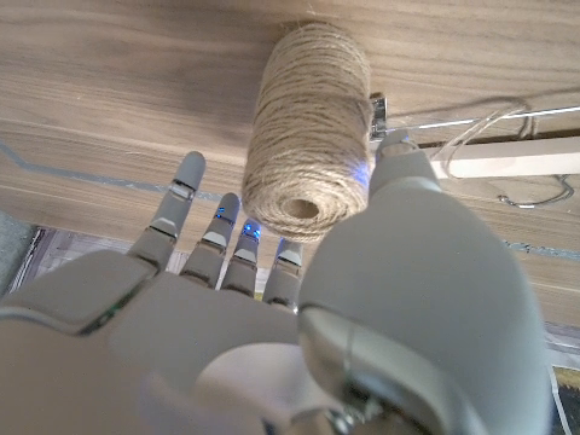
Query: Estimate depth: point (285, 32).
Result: 17.2 cm
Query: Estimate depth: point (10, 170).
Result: 36.1 cm
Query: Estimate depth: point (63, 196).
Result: 41.3 cm
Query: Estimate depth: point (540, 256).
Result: 37.7 cm
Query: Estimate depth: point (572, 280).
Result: 42.4 cm
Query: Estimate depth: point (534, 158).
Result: 22.0 cm
